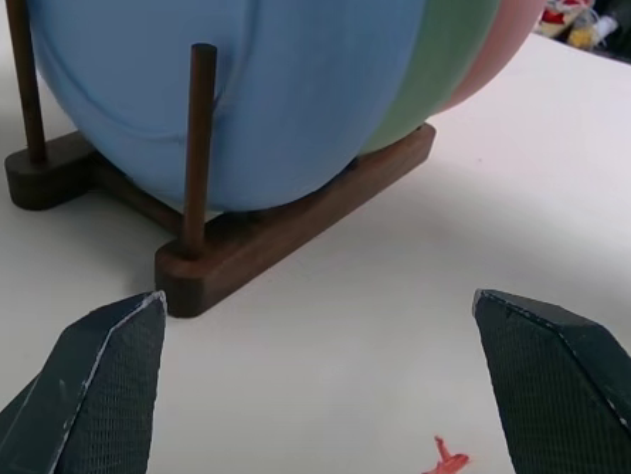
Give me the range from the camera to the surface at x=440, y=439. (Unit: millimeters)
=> approximately 184 millimeters
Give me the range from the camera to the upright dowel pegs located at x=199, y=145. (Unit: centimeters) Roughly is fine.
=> approximately 18 centimeters
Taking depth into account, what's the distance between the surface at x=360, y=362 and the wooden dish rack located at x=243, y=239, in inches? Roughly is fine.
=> approximately 3 inches
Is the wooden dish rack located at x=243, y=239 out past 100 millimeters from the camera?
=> yes
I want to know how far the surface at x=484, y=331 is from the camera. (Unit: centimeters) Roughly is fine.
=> approximately 10 centimeters
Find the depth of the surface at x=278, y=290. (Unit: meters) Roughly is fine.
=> approximately 0.23 meters
